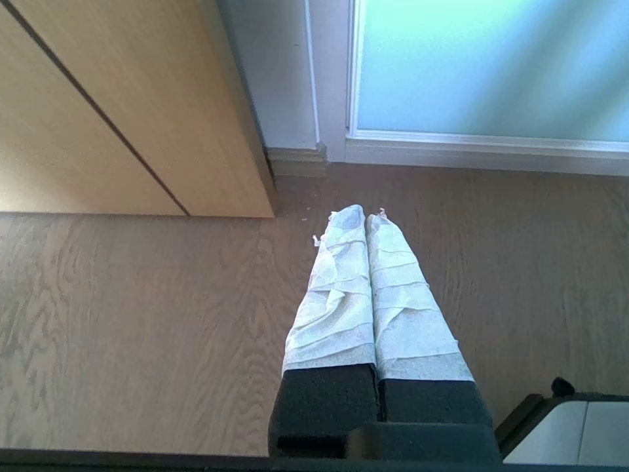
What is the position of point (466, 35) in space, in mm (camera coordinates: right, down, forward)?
(187, -246, 523)

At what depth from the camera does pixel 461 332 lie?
2.238 feet

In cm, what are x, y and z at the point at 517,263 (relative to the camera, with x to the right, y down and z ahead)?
(34.8, 4.6, 72.3)

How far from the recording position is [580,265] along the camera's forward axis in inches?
28.31

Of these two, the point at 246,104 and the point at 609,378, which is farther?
the point at 609,378

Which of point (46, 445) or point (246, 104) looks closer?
point (246, 104)

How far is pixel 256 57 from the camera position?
532 millimetres

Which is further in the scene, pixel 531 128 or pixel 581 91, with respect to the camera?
pixel 531 128

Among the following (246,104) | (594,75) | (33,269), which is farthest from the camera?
(33,269)

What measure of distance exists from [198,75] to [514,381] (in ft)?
2.030

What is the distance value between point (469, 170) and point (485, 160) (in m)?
0.034

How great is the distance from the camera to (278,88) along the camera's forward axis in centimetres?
58.8

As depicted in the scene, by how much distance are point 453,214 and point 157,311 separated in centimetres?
53.3

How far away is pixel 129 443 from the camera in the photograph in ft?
2.058

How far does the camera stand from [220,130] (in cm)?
49.4

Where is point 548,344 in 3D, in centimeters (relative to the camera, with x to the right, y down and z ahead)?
(37.5, 17.4, 67.4)

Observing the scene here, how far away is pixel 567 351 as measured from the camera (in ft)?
2.195

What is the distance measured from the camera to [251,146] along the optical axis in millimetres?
539

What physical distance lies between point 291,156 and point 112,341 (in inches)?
16.67

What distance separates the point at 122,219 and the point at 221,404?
1.201 feet

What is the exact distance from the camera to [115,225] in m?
0.759

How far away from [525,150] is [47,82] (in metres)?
0.699

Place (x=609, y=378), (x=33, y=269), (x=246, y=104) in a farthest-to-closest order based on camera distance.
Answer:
(x=33, y=269)
(x=609, y=378)
(x=246, y=104)
